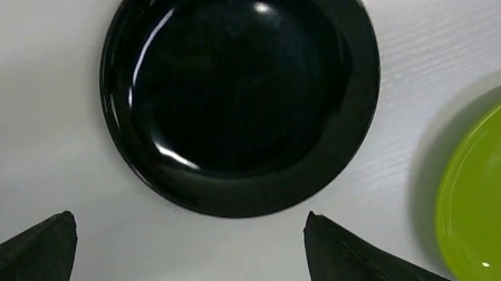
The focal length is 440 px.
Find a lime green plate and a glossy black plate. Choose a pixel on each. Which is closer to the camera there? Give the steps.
Lime green plate: pixel (498, 223), depth ≈ 27.8 cm
Glossy black plate: pixel (240, 69), depth ≈ 24.3 cm
Depths: 24.3 < 27.8
Closer to the camera: glossy black plate
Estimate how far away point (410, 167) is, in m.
0.270
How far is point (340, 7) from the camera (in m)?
0.225
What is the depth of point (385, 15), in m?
0.243
